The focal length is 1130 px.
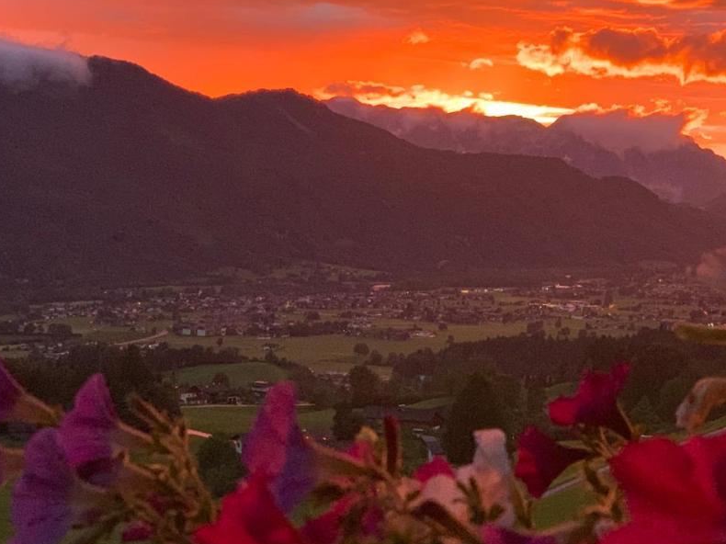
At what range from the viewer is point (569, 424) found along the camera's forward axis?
121 centimetres

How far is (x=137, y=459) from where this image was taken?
123 centimetres

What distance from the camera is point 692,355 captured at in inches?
2251

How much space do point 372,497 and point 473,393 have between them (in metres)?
38.6

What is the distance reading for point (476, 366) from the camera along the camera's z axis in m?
78.2

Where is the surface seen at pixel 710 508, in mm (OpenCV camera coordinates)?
(267, 182, 865)

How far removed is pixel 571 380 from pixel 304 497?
216 ft

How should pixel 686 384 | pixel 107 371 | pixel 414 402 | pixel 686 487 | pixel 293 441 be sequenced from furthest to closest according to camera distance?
pixel 414 402, pixel 107 371, pixel 686 384, pixel 293 441, pixel 686 487

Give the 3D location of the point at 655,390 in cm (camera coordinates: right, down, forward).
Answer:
(1145, 462, 4410)

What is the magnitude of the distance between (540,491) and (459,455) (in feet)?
129

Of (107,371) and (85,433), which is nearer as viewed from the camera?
(85,433)

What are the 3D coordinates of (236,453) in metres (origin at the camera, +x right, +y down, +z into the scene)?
(-0.16, 0.23, 1.41)

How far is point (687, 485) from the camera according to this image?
865 millimetres

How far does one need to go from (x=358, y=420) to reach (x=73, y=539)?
473mm

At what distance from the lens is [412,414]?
49.5 meters

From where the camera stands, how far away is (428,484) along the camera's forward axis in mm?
1059

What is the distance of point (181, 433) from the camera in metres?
1.16

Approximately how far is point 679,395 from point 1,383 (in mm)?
28630

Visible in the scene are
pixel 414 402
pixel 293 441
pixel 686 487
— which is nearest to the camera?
pixel 686 487

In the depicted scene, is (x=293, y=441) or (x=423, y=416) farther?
(x=423, y=416)

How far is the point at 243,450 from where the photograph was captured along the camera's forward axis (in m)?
1.11

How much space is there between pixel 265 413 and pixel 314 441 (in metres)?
0.06

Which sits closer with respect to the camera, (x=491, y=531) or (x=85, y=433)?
(x=491, y=531)
